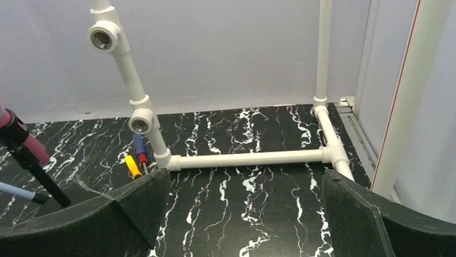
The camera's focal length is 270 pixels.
Horizontally, the pink microphone at (0, 117) falls on this side of the gripper in the photo: left
The gripper backs away from the black holder at (11, 134) by moving to the right.
